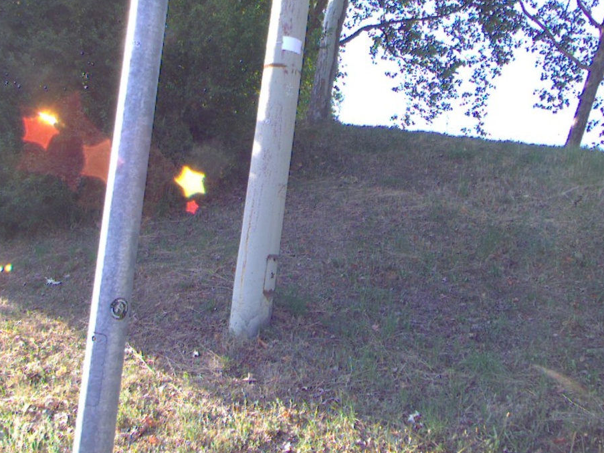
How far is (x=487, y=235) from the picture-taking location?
27.0ft

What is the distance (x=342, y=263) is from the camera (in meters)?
7.37

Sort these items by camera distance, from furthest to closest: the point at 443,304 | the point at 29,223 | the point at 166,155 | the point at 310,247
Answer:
1. the point at 166,155
2. the point at 29,223
3. the point at 310,247
4. the point at 443,304

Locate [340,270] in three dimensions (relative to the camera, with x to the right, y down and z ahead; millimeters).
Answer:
(428, 471, 7208)

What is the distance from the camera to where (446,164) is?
11.5m

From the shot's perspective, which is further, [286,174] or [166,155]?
[166,155]

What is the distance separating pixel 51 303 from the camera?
662 cm

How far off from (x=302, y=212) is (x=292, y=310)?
3.56 m

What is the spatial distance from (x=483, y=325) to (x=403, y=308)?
0.76 metres

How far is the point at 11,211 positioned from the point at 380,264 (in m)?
4.82

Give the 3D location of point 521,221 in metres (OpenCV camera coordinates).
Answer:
(2.69, -0.06, 8.17)

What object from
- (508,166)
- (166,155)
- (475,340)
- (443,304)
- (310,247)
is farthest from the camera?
(508,166)

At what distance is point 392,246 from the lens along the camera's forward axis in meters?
7.93

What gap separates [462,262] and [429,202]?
2.20 meters

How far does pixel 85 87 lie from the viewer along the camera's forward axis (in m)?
9.94

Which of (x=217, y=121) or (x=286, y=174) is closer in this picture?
(x=286, y=174)

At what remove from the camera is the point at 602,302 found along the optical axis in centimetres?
654

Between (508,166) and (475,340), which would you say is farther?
(508,166)

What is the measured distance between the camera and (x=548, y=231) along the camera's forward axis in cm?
830

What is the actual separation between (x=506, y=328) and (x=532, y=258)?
5.93ft

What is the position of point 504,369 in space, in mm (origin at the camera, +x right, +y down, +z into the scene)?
(1562, 1065, 5083)

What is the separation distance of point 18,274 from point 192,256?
198 cm

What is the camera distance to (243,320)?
18.3 ft
